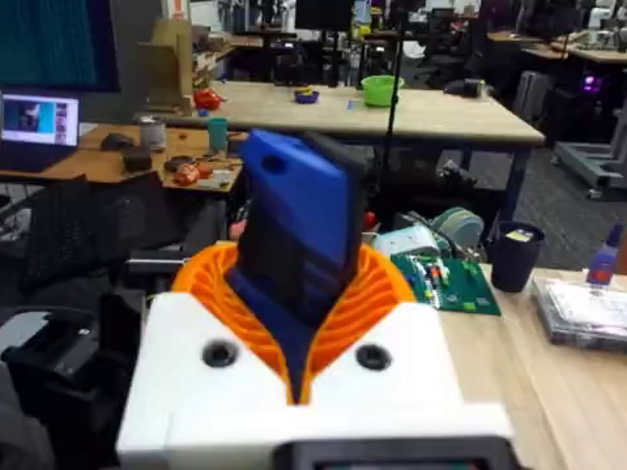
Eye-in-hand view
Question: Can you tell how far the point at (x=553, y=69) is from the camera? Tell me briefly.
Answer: The camera is separated from the point at (x=553, y=69) by 494 cm.

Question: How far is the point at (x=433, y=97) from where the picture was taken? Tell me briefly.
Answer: The distance between the lens and the point at (x=433, y=97) is 280 cm.

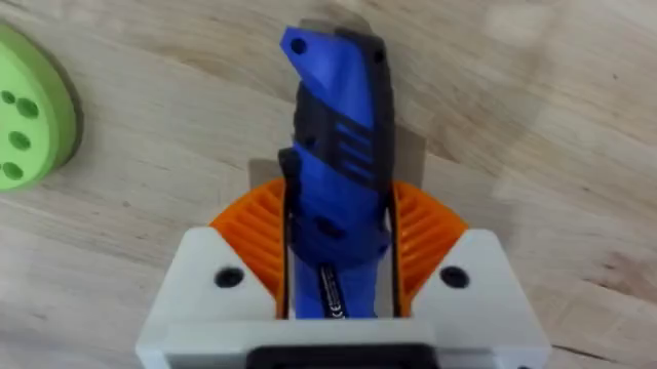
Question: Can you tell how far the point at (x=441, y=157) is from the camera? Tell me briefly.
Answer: The camera is separated from the point at (x=441, y=157) by 20 cm.

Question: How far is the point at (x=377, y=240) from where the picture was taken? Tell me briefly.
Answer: The distance between the lens and the point at (x=377, y=240) is 18 cm.

